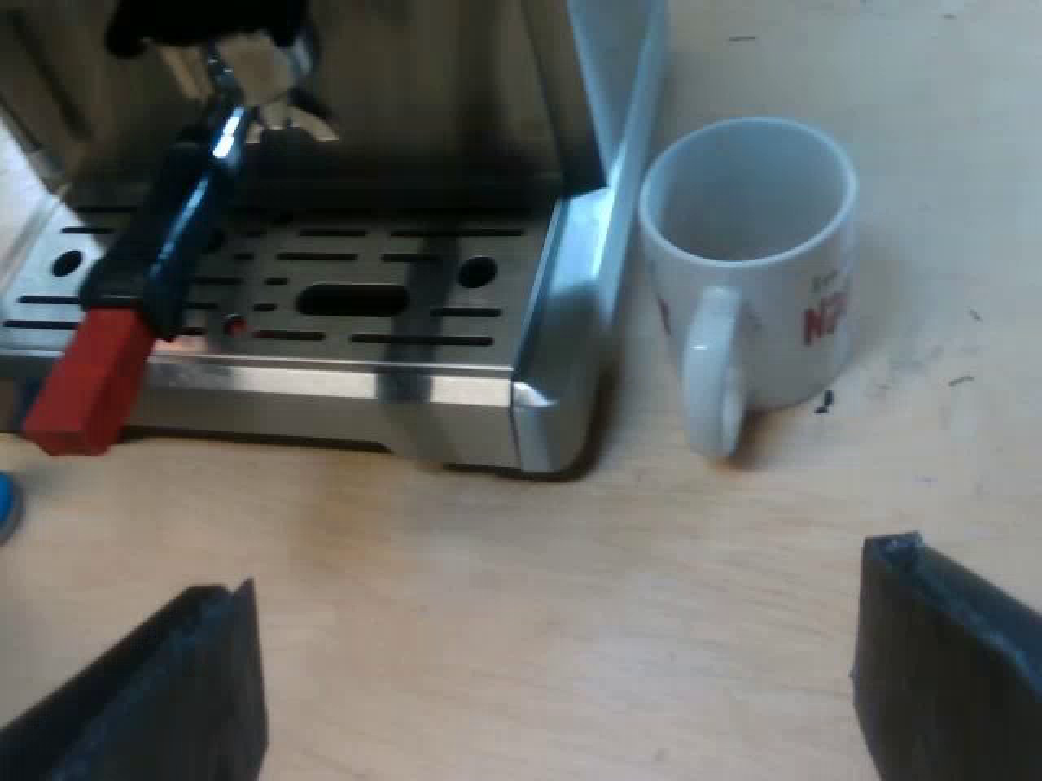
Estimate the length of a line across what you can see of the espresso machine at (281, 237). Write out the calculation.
True size ≈ 32.5 cm
Edge pixels: (18, 237), (629, 237)
Apparent size = 629 − 18 = 611 px
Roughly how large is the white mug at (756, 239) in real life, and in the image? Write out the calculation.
True size ≈ 12.1 cm
Edge pixels: (728, 120), (795, 402)
Apparent size = √((795 − 728)² + (402 − 120)²) = 290 px
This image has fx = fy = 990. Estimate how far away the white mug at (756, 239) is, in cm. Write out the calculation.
Distance from the camera = focal length × true size ÷ apparent size = 990 × 12.1 ÷ 290 = 41.3 cm
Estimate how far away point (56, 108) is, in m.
0.497
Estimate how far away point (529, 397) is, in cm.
40.1
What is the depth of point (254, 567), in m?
0.448
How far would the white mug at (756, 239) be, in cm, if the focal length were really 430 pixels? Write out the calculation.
Distance from the camera = focal length × true size ÷ apparent size = 430 × 12.1 ÷ 290 = 17.9 cm
